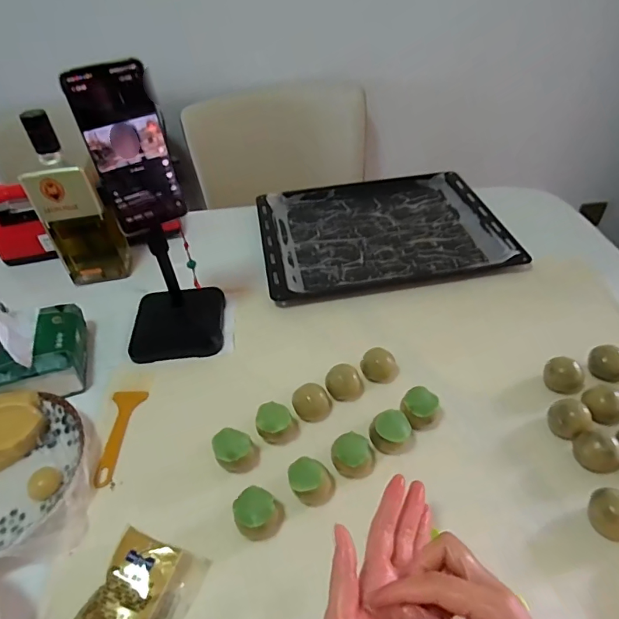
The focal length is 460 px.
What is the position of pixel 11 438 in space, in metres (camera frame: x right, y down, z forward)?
(-0.314, 0.136, 0.480)

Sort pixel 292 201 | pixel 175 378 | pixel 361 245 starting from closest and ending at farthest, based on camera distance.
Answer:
pixel 175 378
pixel 361 245
pixel 292 201

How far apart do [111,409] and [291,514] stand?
9.82 inches

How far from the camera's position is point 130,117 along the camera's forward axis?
441 mm

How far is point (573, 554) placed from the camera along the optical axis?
0.414 meters

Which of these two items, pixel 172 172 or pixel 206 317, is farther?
pixel 206 317

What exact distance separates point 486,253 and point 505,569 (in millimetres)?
455

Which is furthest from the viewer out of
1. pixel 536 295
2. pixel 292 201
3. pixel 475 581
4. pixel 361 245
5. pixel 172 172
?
pixel 292 201

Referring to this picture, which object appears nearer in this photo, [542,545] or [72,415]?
[542,545]

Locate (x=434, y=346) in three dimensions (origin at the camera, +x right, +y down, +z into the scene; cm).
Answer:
(16.2, 4.8, 58.9)

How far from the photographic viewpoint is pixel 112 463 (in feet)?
1.623

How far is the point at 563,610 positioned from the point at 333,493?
214mm

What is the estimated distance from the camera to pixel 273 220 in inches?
31.39

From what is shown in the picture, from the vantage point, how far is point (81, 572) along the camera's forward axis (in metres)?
0.422

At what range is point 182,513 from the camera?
1.492ft

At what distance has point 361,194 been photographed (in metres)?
0.871

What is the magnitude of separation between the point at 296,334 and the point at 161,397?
188 mm

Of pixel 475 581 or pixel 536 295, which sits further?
pixel 536 295

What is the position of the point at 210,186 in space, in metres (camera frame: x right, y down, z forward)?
(-0.246, -0.305, 1.130)

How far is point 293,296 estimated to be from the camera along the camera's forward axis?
660 mm

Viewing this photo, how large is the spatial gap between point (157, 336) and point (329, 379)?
0.795ft

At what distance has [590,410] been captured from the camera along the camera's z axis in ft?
1.633

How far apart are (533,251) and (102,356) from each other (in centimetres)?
64.4
